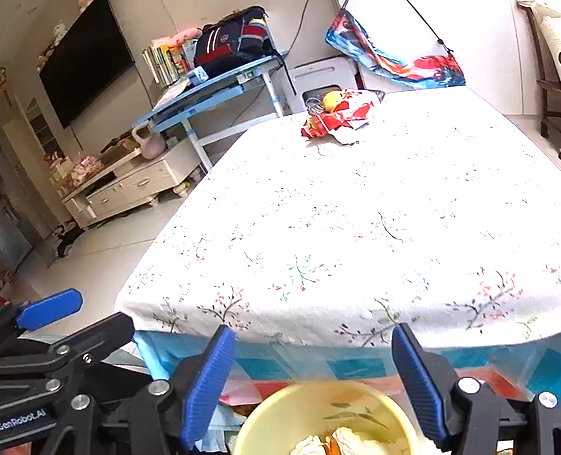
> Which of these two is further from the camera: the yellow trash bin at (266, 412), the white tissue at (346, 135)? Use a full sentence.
Ranking the yellow trash bin at (266, 412) and the white tissue at (346, 135) by depth, the farther comes out as the white tissue.
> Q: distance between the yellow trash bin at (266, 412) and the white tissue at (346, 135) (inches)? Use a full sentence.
The estimated distance from the white tissue at (346, 135) to the yellow trash bin at (266, 412) is 15.2 inches.
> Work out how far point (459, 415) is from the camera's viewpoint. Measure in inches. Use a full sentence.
The camera depth at point (459, 415) is 2.1 inches.
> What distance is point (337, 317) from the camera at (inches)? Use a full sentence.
The depth of point (337, 317) is 7.6 inches.
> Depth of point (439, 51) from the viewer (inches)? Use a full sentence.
The camera depth at point (439, 51) is 37.8 inches.
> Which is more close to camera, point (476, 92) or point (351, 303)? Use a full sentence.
Between point (476, 92) and point (351, 303), the one that comes first in depth is point (351, 303).
